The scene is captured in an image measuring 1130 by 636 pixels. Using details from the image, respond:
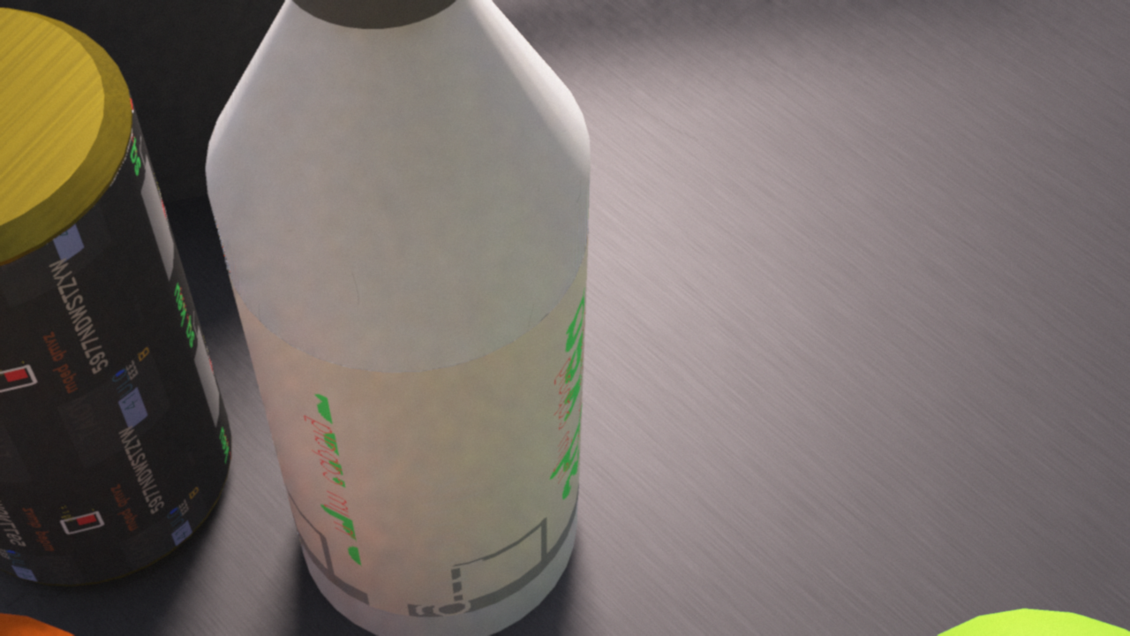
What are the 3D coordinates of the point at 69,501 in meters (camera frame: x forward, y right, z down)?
(0.326, -0.103, 0.038)

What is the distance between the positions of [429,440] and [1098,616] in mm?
171

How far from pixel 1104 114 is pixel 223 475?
26.6 centimetres

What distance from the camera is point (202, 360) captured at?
1.126 feet

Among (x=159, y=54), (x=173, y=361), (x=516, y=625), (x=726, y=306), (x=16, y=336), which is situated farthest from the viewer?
(x=726, y=306)

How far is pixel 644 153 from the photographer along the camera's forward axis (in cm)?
43.9

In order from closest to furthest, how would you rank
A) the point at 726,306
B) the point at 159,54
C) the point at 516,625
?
the point at 516,625, the point at 159,54, the point at 726,306

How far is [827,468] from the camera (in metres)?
0.380

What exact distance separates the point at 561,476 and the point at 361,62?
0.396 feet

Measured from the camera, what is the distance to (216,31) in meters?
0.383

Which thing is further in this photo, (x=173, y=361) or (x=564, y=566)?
(x=564, y=566)

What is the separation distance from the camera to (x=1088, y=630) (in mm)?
289

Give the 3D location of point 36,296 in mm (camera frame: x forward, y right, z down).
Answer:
(276, -93, -4)

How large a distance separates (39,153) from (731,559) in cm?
18.1

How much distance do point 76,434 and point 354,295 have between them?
0.092m

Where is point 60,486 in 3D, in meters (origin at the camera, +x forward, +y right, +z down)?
(0.321, -0.103, 0.034)

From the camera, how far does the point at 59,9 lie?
1.201 ft

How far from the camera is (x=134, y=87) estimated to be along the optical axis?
1.278 ft

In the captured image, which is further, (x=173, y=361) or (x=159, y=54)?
(x=159, y=54)

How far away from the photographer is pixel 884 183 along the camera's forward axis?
43.4 cm

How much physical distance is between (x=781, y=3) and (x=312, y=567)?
0.230m

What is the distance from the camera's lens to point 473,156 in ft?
0.794

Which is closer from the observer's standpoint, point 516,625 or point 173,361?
point 173,361
